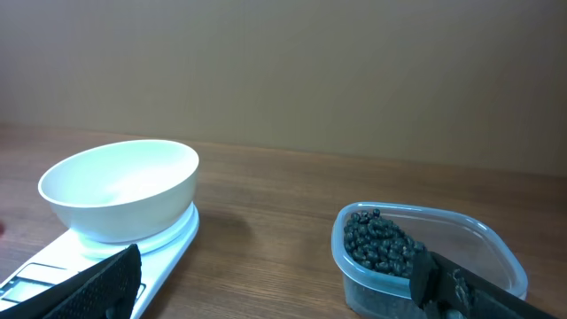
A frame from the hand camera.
Prompt: Is the bowl near (x=120, y=191) found on the right side of the jaws from the camera's view? Yes or no?
Response: no

Prompt: How much approach distance remains between the fingertips and the bowl near (x=120, y=191)? Roughly is fine.
Response: Estimated 26 centimetres.

